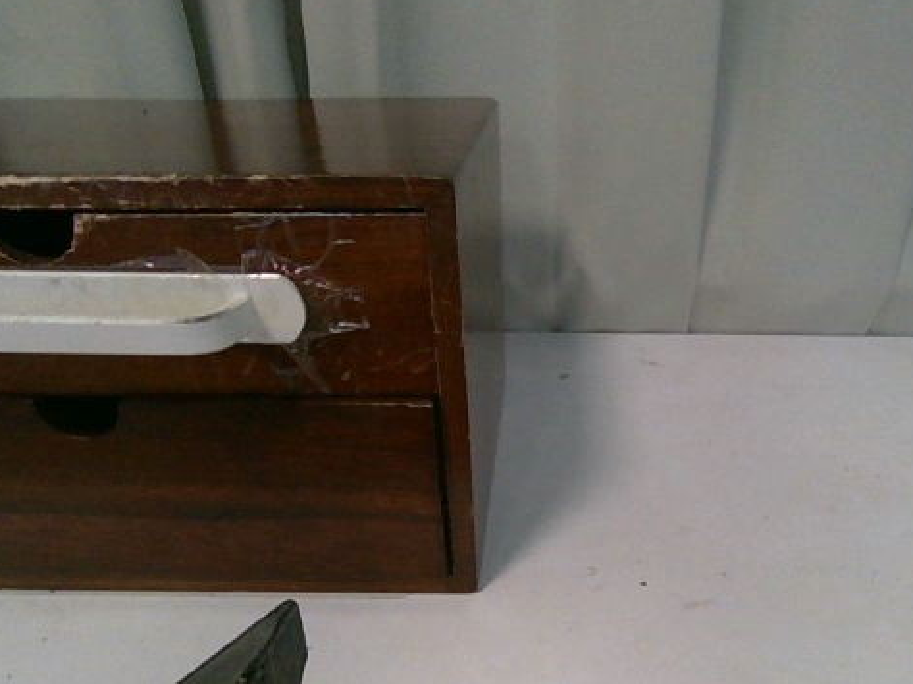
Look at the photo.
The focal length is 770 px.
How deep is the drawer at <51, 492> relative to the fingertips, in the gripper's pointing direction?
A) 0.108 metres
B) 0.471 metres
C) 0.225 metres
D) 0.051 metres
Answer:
C
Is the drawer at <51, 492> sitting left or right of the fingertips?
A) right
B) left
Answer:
B
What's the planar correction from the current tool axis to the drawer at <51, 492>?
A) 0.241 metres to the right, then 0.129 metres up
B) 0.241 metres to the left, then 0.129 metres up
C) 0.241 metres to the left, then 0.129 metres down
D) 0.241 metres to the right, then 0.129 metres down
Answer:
C
